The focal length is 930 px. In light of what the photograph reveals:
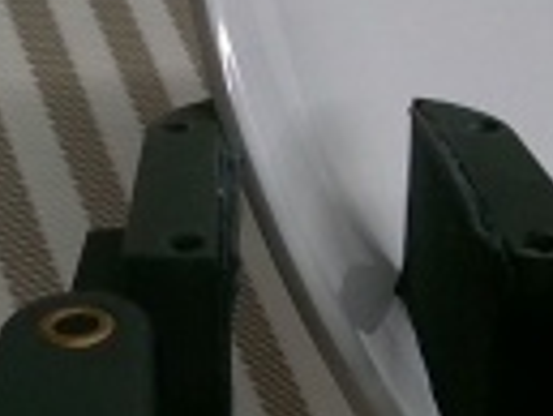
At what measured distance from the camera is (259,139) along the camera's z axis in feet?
0.317

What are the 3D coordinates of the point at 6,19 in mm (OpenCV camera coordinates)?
(-63, -44, 213)

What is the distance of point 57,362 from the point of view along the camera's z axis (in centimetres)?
6.6

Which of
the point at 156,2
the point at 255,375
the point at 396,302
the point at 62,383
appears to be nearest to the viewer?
the point at 62,383

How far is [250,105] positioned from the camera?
0.321 feet

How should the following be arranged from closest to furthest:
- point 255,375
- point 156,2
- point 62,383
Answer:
point 62,383 < point 255,375 < point 156,2

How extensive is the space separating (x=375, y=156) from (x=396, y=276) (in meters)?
0.028

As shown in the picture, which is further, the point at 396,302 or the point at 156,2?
the point at 156,2

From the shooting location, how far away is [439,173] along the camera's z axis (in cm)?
9.2

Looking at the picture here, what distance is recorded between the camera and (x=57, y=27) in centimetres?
22.1

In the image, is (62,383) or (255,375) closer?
(62,383)

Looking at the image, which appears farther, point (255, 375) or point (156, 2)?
point (156, 2)

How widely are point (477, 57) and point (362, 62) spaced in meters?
0.032

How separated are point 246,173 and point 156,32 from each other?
0.494ft

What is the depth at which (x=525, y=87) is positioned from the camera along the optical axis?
175mm

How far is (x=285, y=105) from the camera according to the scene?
11.0cm

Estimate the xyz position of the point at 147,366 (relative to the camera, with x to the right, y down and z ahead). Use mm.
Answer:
(-9, 11, 67)

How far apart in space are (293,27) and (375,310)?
0.050 metres

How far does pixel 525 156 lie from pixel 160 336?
39 mm

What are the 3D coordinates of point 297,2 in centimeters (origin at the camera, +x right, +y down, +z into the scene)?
(0.3, -3.1, 13.8)

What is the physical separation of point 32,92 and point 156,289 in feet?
0.472

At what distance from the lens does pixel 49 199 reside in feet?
0.650

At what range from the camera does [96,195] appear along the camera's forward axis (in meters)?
0.205
